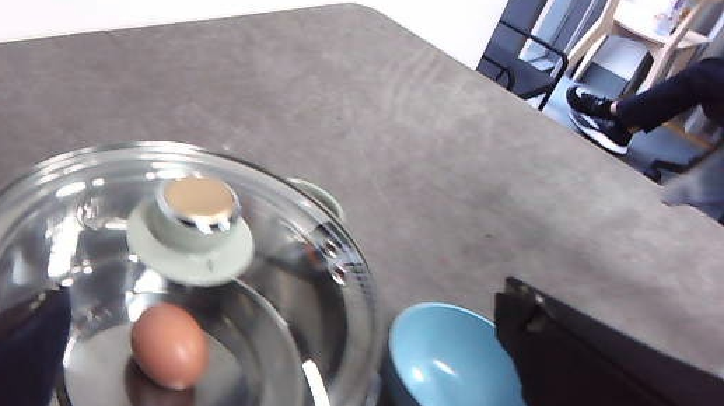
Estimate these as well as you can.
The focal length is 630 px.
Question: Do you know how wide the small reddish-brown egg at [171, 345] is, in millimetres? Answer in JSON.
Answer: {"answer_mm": 52}

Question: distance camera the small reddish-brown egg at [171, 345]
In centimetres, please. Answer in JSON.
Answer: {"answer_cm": 39.1}

